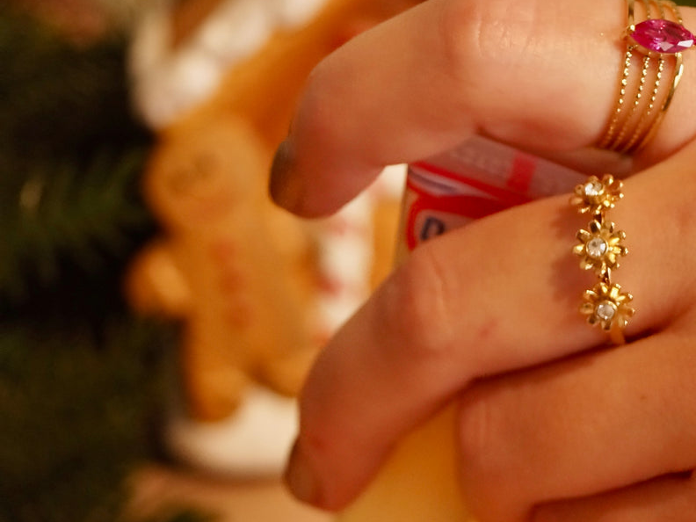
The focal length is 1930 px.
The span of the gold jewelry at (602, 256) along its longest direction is 0.8 inches.
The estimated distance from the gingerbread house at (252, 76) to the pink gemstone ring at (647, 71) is 7.3 inches.
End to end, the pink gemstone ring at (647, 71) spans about 0.8 inches.
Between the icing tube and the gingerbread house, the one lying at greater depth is the gingerbread house.
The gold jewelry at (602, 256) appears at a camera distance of 9.2 inches.
